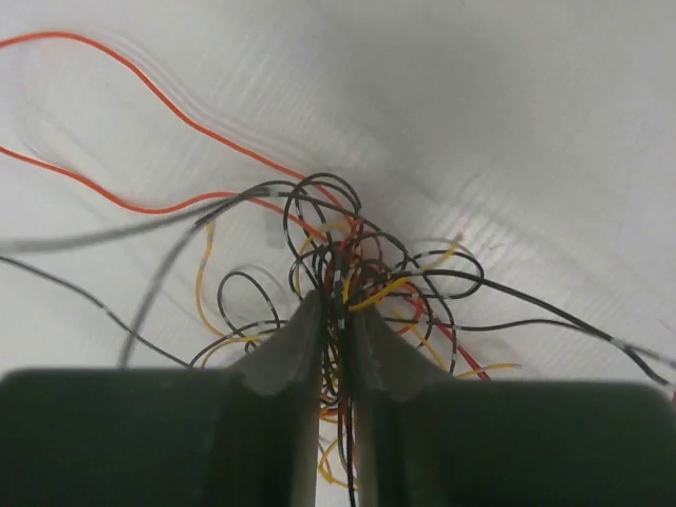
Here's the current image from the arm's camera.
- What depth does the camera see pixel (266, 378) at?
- 7.5 centimetres.
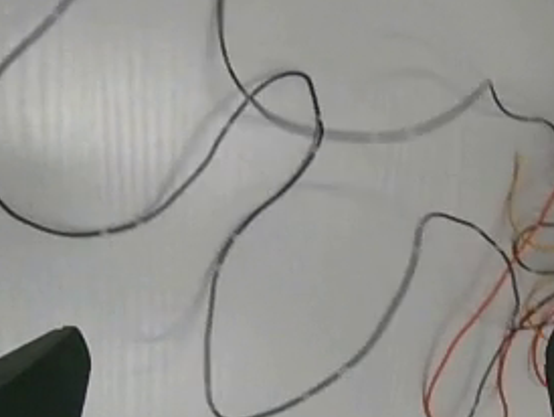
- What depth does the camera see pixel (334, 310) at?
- 33.0 centimetres.
